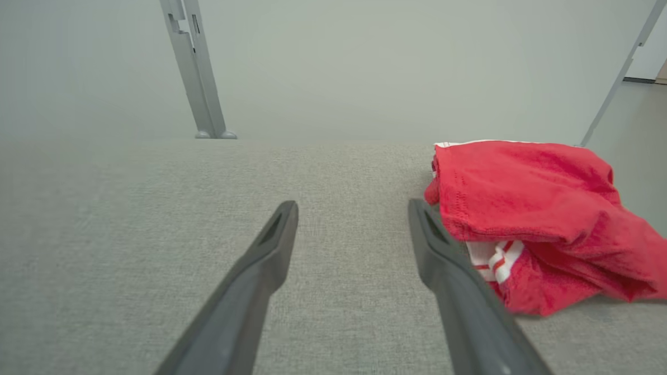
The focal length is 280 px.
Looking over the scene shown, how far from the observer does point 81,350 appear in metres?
0.17

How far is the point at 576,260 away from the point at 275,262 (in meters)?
0.22

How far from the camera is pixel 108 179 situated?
311 millimetres

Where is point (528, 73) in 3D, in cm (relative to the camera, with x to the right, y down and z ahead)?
(45.2, -26.4, 61.5)

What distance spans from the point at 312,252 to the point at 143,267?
130 mm

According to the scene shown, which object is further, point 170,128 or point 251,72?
point 170,128

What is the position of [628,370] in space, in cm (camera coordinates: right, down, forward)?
(19.5, 12.2, 16.6)

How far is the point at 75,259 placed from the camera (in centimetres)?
22.1

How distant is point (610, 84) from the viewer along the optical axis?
622 mm

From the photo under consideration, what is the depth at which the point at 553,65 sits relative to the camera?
1.976 feet

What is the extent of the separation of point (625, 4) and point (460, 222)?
736 millimetres

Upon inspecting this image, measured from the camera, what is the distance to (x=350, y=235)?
248mm

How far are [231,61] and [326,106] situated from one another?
0.23 meters

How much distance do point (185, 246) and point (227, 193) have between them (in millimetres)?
74

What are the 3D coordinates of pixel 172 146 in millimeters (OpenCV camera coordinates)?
(-222, -56, 388)

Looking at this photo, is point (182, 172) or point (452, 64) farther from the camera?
point (452, 64)

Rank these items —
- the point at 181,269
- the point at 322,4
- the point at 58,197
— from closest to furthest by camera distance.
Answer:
the point at 181,269, the point at 58,197, the point at 322,4

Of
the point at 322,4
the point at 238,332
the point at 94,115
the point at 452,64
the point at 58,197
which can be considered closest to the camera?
the point at 238,332

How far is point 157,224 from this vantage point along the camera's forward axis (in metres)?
0.25

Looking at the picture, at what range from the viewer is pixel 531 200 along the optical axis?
198 millimetres

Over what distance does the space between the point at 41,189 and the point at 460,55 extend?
0.73m

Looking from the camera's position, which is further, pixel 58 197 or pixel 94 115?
pixel 94 115

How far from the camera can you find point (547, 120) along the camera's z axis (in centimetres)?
68.3
